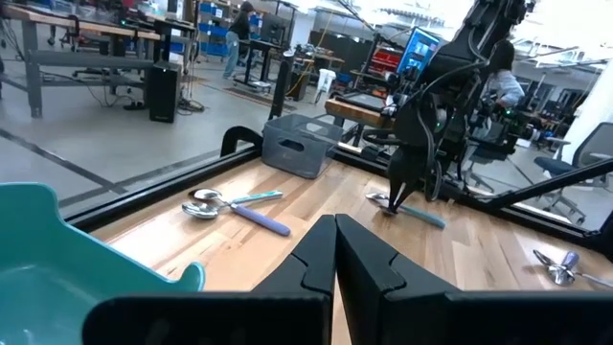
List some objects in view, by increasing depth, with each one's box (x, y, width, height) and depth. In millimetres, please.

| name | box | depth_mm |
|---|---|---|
| teal plastic bin | [0, 183, 205, 162] | 273 |
| teal handled spoon | [189, 189, 95, 15] | 460 |
| wooden workbench | [92, 160, 521, 130] | 519 |
| gray plastic bin | [262, 114, 81, 65] | 630 |
| wooden workbench | [325, 99, 69, 29] | 1825 |
| wooden workbench | [4, 5, 156, 35] | 2553 |
| office chair | [534, 123, 79, 102] | 3363 |
| black computer tower | [147, 61, 34, 62] | 3451 |
| white stool | [313, 69, 23, 35] | 4302 |
| black computer tower | [287, 71, 23, 31] | 4546 |
| computer monitor | [261, 13, 27, 31] | 4716 |

